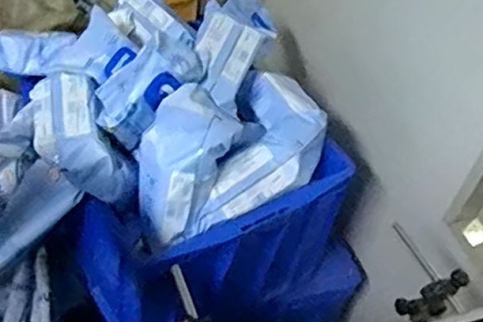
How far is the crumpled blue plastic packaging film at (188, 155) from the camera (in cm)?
105.3
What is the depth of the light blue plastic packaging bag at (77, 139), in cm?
105.7
